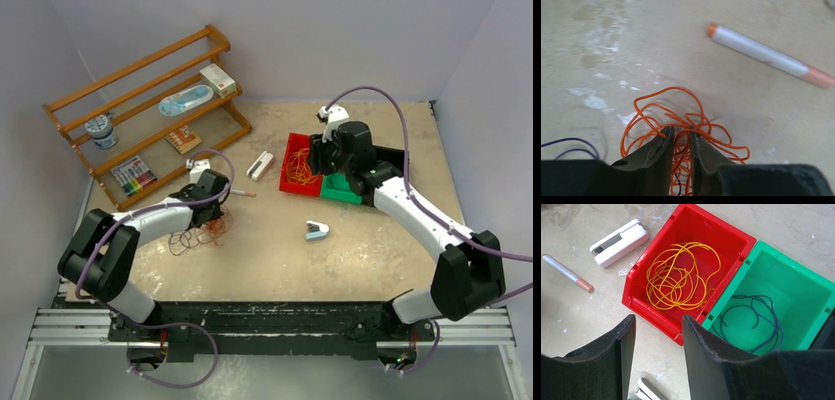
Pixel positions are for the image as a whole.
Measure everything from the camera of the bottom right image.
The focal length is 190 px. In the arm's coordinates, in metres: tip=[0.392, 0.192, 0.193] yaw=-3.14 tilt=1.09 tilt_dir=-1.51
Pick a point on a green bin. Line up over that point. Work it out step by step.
Green bin: pixel (795, 273)
Going straight down, the gripper lands at: (669, 326)
Gap right in the picture ≈ 0.169 m
Gap up in the picture ≈ 0.067 m
Picture right, in the arm's axes = (cos(yaw), sin(yaw)) = (cos(-3.14), sin(-3.14)) = (-1.000, -0.002)
Picture up, in the arm's axes = (-sin(yaw), cos(yaw)) = (0.002, -1.000)
Move = gap right × picture right + gap up × picture up = 0.169 × (-1.000, -0.002) + 0.067 × (0.002, -1.000) = (-0.169, -0.067) m
Target = tip + move = (0.392, 0.192) + (-0.169, -0.067) = (0.223, 0.125) m
Length of the move = √((-0.169)² + (-0.067)²) = 0.182 m
Lined up to begin with (within 0.02 m)? 0.182 ≥ 0.02, so no
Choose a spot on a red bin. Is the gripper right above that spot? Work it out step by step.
Red bin: pixel (703, 221)
Going straight down, the gripper lands at: (669, 326)
Gap right in the picture ≈ 0.051 m
Gap up in the picture ≈ 0.148 m
Picture right, in the arm's axes = (cos(yaw), sin(yaw)) = (cos(-3.14), sin(-3.14)) = (-1.000, -0.002)
Picture up, in the arm's axes = (-sin(yaw), cos(yaw)) = (0.002, -1.000)
Move = gap right × picture right + gap up × picture up = 0.051 × (-1.000, -0.002) + 0.148 × (0.002, -1.000) = (-0.051, -0.148) m
Target = tip + move = (0.392, 0.192) + (-0.051, -0.148) = (0.341, 0.044) m
Length of the move = √((-0.051)² + (-0.148)²) = 0.157 m
Lined up (within 0.02 m)? 0.157 ≥ 0.02, so no
